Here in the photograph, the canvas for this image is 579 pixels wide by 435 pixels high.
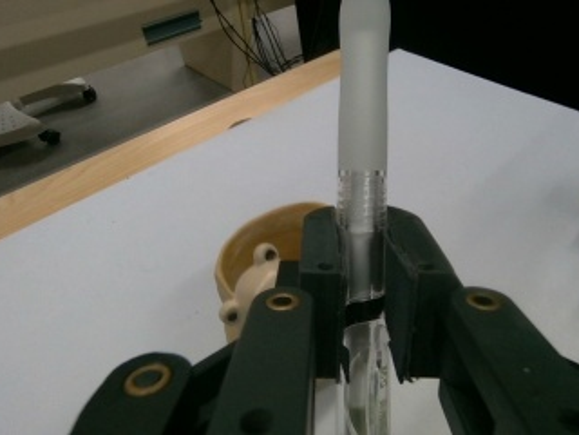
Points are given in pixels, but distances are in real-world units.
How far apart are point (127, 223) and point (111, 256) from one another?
0.112 ft

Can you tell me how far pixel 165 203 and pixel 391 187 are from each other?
0.649 ft

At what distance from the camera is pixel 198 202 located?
13.61 inches

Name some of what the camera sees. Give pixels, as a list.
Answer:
- cup [250, 260]

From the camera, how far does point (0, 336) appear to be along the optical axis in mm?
266

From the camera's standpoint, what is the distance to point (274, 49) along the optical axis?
1693 millimetres

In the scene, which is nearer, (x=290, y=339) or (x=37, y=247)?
(x=290, y=339)

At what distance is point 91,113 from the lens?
5.739 ft

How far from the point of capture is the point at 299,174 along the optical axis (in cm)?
36.3

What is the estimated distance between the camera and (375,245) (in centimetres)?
9.0

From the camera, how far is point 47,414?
0.23 m

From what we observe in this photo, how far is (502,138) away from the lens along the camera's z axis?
0.38 m

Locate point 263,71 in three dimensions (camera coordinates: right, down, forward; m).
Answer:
(-0.111, -0.630, 1.699)

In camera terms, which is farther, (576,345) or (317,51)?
(317,51)

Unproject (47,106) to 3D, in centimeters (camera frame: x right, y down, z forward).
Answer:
(-108.0, -50.0, 181.8)

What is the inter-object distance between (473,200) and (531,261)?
71 millimetres

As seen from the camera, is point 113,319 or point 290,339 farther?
point 113,319

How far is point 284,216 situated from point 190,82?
72.93 inches
